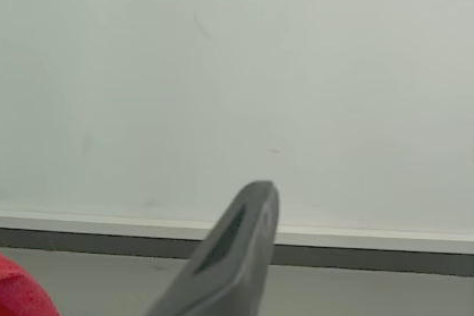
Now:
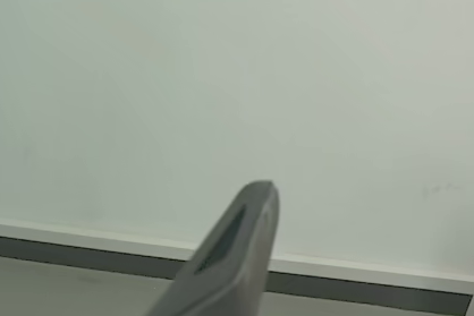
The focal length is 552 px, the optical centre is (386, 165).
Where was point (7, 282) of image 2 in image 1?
[77, 275]
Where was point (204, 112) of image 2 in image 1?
[249, 94]
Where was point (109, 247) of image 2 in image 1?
[170, 235]
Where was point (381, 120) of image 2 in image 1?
[425, 86]
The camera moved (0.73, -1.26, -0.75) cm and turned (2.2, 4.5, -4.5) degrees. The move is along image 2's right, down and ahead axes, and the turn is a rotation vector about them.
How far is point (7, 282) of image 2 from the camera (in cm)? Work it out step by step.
In image 1: (77, 275)
Lens distortion: small
Without the rotation = (77, 275) rotated by (-2.2, -4.5, 4.5) degrees = (5, 275)
Parallax in y = 275 − 282 = -7 px, too small to triangulate
Estimated depth ≈ 81.0 cm
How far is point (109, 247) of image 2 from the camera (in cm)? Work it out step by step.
In image 1: (170, 235)
Lens distortion: small
Without the rotation = (170, 235) rotated by (-2.2, -4.5, 4.5) degrees = (111, 240)
Parallax in y = 240 − 247 = -7 px, too small to triangulate
Estimated depth ≈ 81.7 cm
